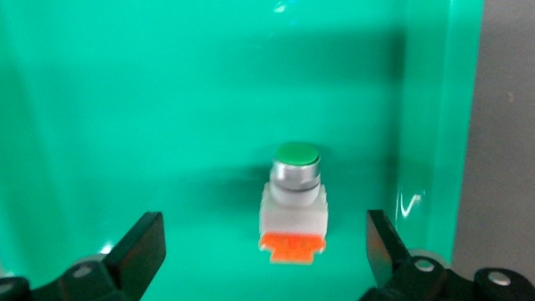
Homework: given the wrist camera view, must the robot's hand move up or down to point directly at the green button? Tell me briefly.
Up, in the camera frame.
Tell me which way, left or right, the TCP should go for the green button. Tell me briefly.
Confirmed: right.
Give me the depth of the green button. Measure in m. Round it. Answer in a sentence.
That's 0.19 m.
